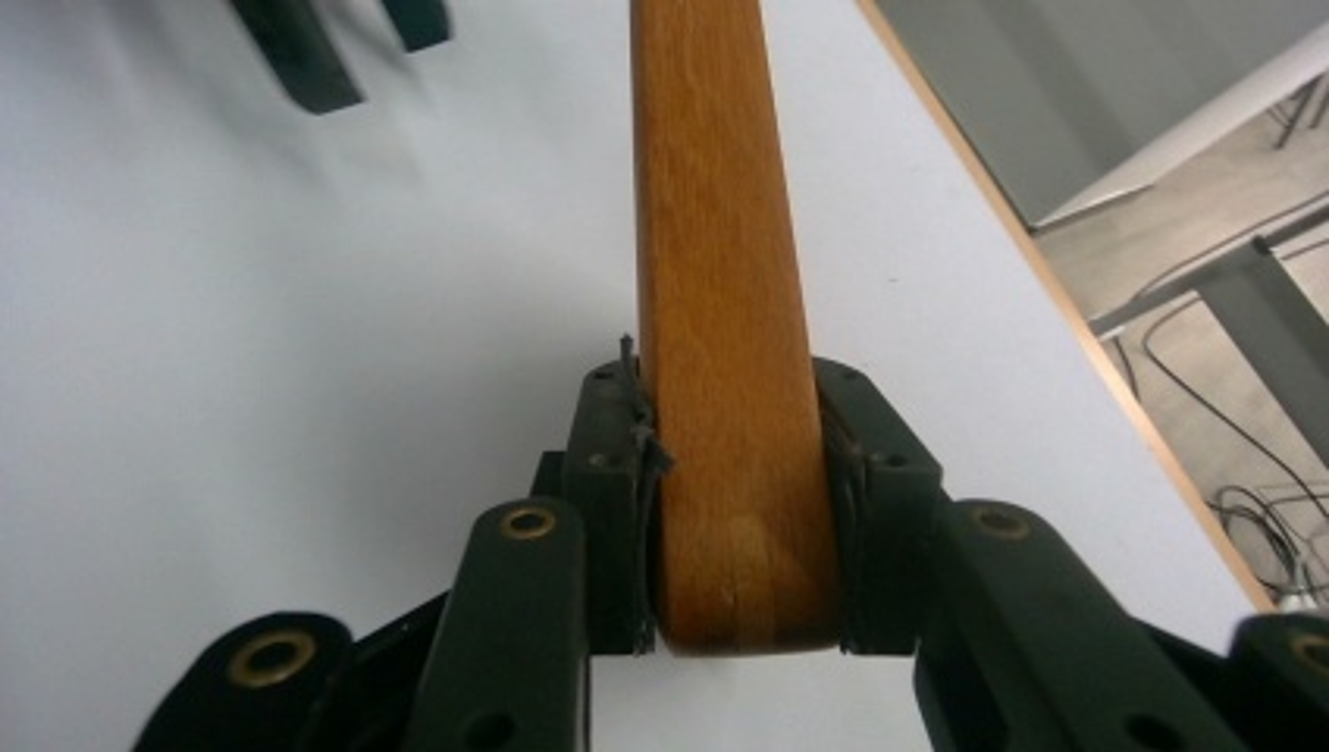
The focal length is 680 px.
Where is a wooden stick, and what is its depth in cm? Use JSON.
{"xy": [750, 590], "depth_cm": 8.3}
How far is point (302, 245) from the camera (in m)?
0.23
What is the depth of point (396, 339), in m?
0.23
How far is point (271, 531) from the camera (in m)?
0.19
